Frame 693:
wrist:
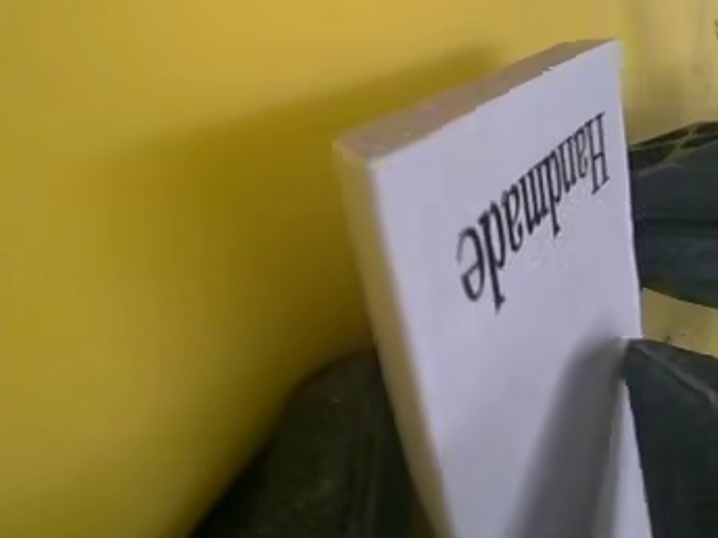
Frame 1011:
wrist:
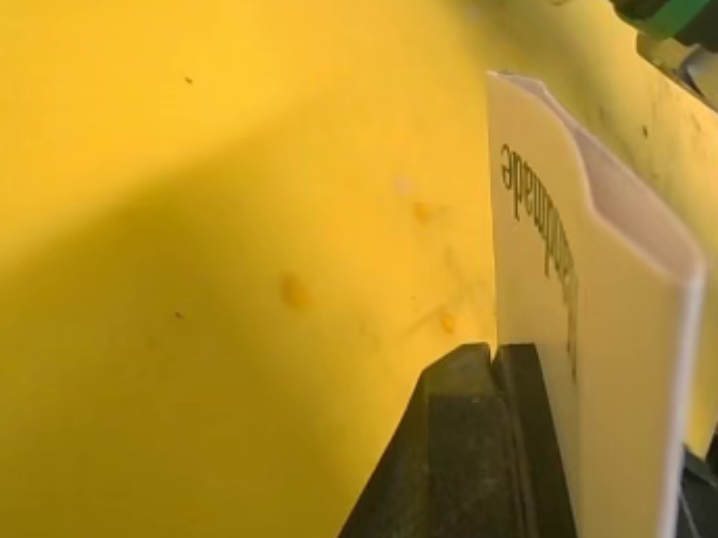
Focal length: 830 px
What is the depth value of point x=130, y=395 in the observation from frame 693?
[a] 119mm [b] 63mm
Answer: [b] 63mm
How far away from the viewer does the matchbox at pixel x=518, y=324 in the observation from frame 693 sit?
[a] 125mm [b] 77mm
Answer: [b] 77mm
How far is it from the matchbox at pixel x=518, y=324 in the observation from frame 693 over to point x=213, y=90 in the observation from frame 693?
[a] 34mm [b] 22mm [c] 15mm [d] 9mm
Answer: [a] 34mm
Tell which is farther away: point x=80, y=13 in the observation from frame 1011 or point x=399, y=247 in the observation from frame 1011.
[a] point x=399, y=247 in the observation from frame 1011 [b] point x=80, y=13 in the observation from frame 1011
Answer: [a] point x=399, y=247 in the observation from frame 1011
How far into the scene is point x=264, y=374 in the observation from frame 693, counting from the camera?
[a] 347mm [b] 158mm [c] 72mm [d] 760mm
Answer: [c] 72mm
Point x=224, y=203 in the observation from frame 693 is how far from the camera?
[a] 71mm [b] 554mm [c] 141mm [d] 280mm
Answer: [a] 71mm
